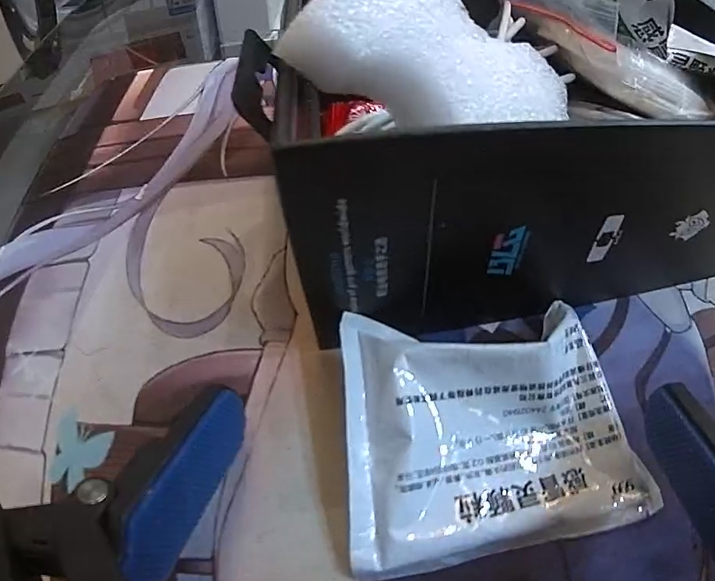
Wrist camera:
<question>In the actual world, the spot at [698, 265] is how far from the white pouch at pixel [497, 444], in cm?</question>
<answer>9.7 centimetres</answer>
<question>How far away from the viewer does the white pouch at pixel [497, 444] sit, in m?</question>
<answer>Maybe 0.111 metres.</answer>
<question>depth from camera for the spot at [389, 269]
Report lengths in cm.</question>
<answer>About 11.2 centimetres from the camera.</answer>
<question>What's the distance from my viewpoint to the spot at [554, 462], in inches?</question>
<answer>Roughly 4.3 inches.</answer>
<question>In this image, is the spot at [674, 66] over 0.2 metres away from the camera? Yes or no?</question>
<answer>No.</answer>
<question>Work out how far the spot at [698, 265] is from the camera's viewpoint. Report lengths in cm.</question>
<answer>Its depth is about 13.4 centimetres.</answer>
